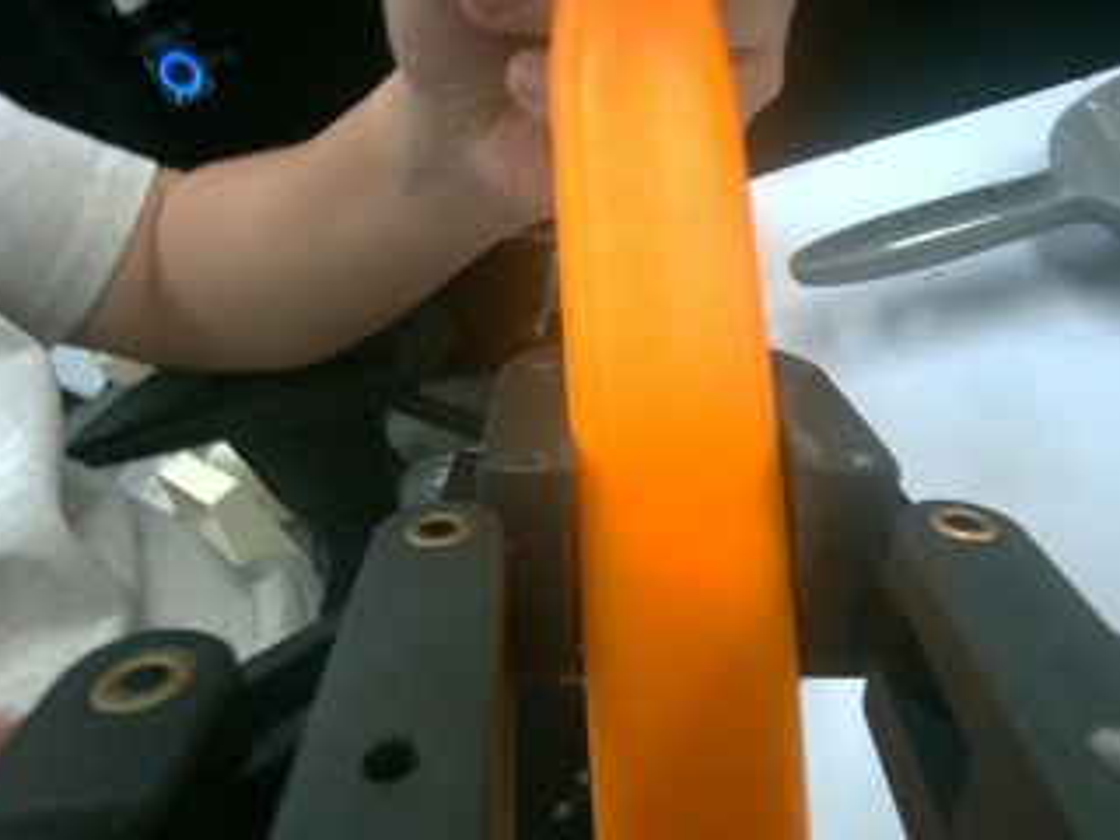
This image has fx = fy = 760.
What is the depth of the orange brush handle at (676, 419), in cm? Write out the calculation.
True size ≈ 2.2 cm
Opposite edges: (570, 426), (773, 413)
Size in pixels = √((773 - 570)² + (426 - 413)²) = 203 px
Depth = focal length · true size / size in pixels = 760 · 2.2 / 203 = 8.2 cm
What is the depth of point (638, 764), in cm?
8.1
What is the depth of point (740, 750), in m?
0.081
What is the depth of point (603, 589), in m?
0.082
